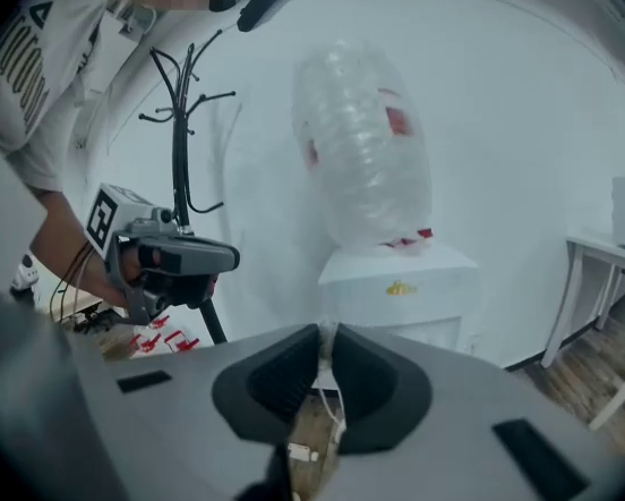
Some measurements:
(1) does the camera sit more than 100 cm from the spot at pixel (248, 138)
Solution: Nope
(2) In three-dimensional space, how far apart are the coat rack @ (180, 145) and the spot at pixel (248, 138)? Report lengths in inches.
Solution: About 10.3 in.
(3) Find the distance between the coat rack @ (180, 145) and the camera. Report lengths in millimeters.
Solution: It's about 425 mm away.
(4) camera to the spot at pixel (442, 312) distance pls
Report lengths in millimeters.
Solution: 260 mm, roughly.
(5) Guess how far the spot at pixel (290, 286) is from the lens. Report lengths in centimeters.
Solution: Approximately 66.2 cm.
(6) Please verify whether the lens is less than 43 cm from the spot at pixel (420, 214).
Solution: Yep
